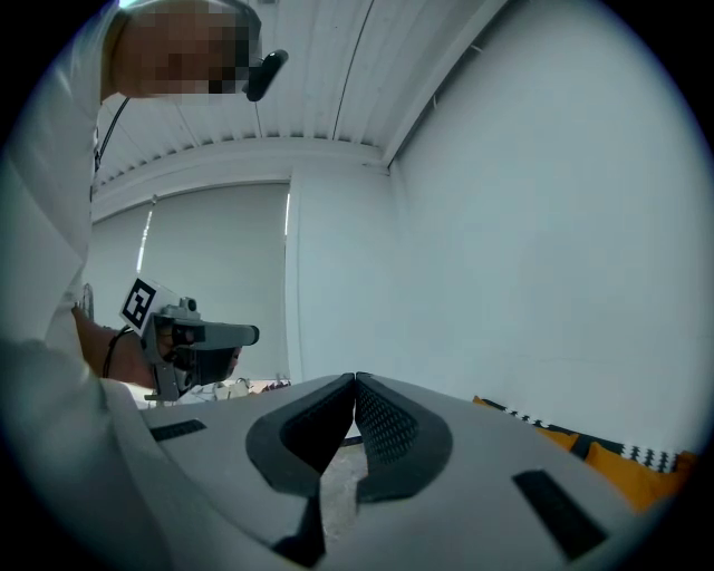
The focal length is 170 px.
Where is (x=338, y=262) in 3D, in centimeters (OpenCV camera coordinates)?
(-15.3, -17.7, 129.7)

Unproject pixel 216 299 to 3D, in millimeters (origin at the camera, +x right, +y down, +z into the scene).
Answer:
(-1135, 113, 1123)

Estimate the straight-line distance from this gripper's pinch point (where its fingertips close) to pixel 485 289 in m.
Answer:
0.960

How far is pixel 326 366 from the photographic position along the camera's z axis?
3.754 ft

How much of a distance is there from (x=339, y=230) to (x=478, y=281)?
3.472 ft

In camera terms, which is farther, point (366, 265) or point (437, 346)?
point (366, 265)

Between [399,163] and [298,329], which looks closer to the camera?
[298,329]

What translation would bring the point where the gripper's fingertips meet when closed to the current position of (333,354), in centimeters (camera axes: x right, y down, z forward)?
(-17.8, 44.9, 106.8)

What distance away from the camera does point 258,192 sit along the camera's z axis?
1319 millimetres

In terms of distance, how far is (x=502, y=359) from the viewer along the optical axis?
650mm

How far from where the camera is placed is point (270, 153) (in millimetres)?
1185

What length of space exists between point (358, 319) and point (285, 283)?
0.607 metres

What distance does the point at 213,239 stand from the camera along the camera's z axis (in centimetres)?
116.4

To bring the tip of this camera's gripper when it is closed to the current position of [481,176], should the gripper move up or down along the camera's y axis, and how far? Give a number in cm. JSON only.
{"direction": "up", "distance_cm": 66.0}

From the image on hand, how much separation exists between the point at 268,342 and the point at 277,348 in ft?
0.271

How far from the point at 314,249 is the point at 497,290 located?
1212mm

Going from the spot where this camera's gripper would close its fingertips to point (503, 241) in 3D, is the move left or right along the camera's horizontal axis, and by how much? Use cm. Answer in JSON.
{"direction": "right", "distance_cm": 71.6}

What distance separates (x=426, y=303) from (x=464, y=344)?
0.429 metres

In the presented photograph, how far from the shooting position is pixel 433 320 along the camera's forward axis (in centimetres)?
117.6

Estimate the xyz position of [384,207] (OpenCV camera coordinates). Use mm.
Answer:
(246, -734, 1505)

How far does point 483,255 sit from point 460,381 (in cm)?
77.7

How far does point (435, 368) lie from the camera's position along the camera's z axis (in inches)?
43.86

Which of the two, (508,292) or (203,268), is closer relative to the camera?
(508,292)

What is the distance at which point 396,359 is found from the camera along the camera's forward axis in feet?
4.307

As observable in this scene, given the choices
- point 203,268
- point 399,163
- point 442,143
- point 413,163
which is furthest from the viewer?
point 399,163

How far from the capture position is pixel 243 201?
4.173 ft

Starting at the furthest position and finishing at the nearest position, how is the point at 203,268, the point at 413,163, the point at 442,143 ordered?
the point at 413,163, the point at 203,268, the point at 442,143
